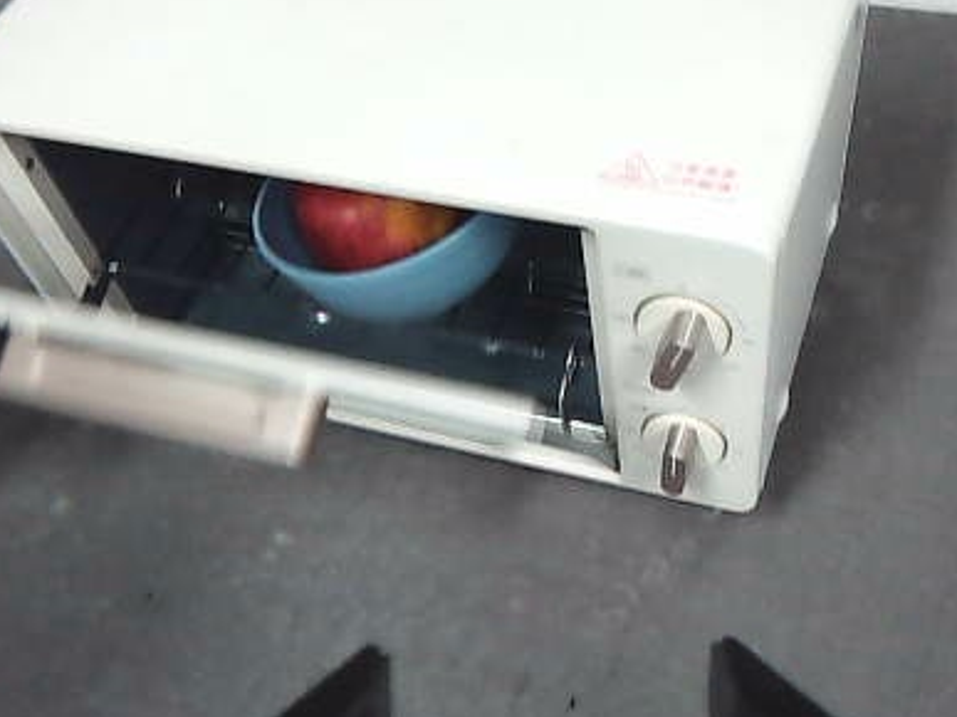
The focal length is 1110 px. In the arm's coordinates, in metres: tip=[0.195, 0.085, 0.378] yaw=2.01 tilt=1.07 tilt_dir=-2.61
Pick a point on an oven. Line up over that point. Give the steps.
Oven: pixel (429, 23)
Going straight down, the gripper lands: below the image
Gap right in the image ≈ -0.067 m
Gap up in the image ≈ 0.352 m
Image right, in the arm's axes = (cos(yaw), sin(yaw)) = (cos(2.01), sin(2.01)) = (-0.425, 0.905)
Image up, in the arm's axes = (-sin(yaw), cos(yaw)) = (-0.905, -0.425)
Move = gap right · image right + gap up · image up = -0.067 · (-0.425, 0.905) + 0.352 · (-0.905, -0.425) = (-0.290, -0.210) m
Target = tip + move = (0.195, 0.085) + (-0.290, -0.210) = (-0.095, -0.125) m
Length of the move = √((-0.290)² + (-0.210)²) = 0.358 m
Lined up already (within 0.02 m)? 0.358 ≥ 0.02, so no
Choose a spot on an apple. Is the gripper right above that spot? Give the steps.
Apple: pixel (372, 221)
Going straight down, the gripper lands: below the image
Gap right in the image ≈ -0.098 m
Gap up in the image ≈ 0.294 m
Image right, in the arm's axes = (cos(yaw), sin(yaw)) = (cos(2.01), sin(2.01)) = (-0.425, 0.905)
Image up, in the arm's axes = (-sin(yaw), cos(yaw)) = (-0.905, -0.425)
Move = gap right · image right + gap up · image up = -0.098 · (-0.425, 0.905) + 0.294 · (-0.905, -0.425) = (-0.224, -0.214) m
Target = tip + move = (0.195, 0.085) + (-0.224, -0.214) = (-0.029, -0.129) m
Length of the move = √((-0.224)² + (-0.214)²) = 0.310 m
Lined up (within 0.02 m)? 0.310 ≥ 0.02, so no
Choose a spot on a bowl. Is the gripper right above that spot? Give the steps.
Bowl: pixel (382, 278)
Going straight down, the gripper lands: below the image
Gap right in the image ≈ -0.097 m
Gap up in the image ≈ 0.278 m
Image right, in the arm's axes = (cos(yaw), sin(yaw)) = (cos(2.01), sin(2.01)) = (-0.425, 0.905)
Image up, in the arm's axes = (-sin(yaw), cos(yaw)) = (-0.905, -0.425)
Move = gap right · image right + gap up · image up = -0.097 · (-0.425, 0.905) + 0.278 · (-0.905, -0.425) = (-0.210, -0.206) m
Target = tip + move = (0.195, 0.085) + (-0.210, -0.206) = (-0.015, -0.121) m
Length of the move = √((-0.210)² + (-0.206)²) = 0.294 m
Lined up (within 0.02 m)? 0.294 ≥ 0.02, so no
